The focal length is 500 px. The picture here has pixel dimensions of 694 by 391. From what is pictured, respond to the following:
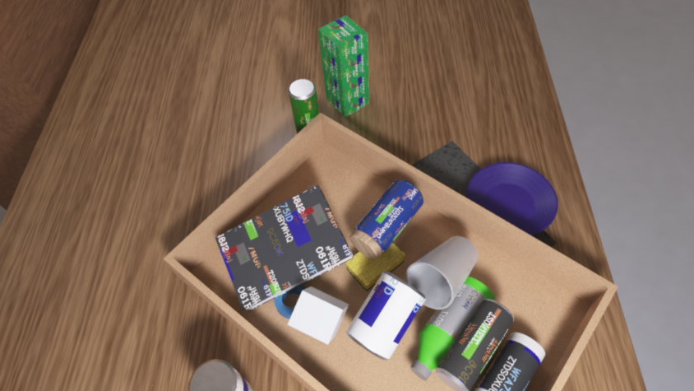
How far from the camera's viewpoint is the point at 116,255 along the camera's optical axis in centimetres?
91.1

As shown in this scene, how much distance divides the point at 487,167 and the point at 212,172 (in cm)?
54.4

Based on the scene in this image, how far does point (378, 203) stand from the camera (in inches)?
32.98

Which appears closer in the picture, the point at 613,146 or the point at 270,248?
the point at 270,248

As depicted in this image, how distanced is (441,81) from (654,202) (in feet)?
3.79

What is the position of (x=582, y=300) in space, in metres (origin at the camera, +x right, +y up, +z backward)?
(0.391, -0.173, -0.817)

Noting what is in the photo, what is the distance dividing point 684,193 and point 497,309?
1.49 metres

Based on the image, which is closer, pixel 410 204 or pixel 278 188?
pixel 410 204

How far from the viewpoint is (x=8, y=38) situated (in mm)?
1177

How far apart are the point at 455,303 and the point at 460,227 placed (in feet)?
0.60

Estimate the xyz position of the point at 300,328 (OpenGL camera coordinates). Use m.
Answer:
(-0.070, -0.200, -0.748)

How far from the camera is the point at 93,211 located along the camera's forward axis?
96.7 cm

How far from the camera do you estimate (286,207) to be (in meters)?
0.84

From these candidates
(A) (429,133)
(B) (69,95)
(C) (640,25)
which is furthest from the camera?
(C) (640,25)

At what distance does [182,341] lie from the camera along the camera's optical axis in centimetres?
81.8

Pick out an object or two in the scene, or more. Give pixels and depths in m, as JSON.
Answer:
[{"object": "box", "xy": [318, 314], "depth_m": 0.745}, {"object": "bottle", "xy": [447, 326], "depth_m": 0.739}, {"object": "can", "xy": [303, 102], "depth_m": 0.930}, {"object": "cup", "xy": [451, 264], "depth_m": 0.733}]

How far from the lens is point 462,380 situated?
0.67 m

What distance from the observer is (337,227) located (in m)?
0.81
